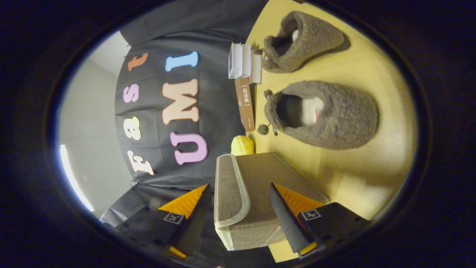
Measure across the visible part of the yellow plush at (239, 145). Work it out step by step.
Physical size ≈ 10.4 cm
Opposite edges: (231, 145), (253, 145)
Apparent size = 253 - 231 = 22 px
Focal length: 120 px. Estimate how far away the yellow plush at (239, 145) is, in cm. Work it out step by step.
Depth = focal length × physical size / apparent size = 120 × 10.4 / 22 = 56.7 cm
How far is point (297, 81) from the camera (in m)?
0.203
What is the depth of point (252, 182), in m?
0.201
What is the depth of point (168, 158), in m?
0.938
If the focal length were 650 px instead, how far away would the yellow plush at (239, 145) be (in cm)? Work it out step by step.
Depth = focal length × physical size / apparent size = 650 × 10.4 / 22 = 307.3 cm
